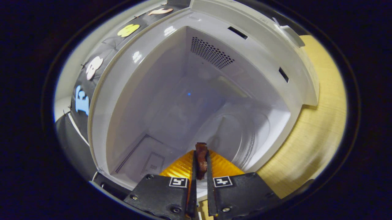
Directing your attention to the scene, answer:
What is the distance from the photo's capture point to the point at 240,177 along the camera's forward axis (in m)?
0.058

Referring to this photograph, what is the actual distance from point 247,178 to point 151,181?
0.078 m

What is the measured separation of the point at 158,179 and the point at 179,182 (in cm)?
1.8

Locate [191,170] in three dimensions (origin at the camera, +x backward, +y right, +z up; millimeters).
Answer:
(-82, -6, -65)

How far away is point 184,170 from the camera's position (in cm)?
8.1

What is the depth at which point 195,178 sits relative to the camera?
0.228 feet

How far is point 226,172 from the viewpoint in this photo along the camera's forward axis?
2.93 inches

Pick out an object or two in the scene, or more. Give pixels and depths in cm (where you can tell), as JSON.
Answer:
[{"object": "glass turntable", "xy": [242, 140]}, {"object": "reddish-brown food", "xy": [201, 160], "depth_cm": 10.4}]

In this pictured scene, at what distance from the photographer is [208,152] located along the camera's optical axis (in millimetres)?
123

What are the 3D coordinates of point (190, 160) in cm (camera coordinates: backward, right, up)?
(-10.4, -0.9, -6.5)

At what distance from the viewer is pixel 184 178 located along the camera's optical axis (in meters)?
0.063

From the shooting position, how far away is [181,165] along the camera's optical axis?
9.2cm

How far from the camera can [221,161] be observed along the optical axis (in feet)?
0.321
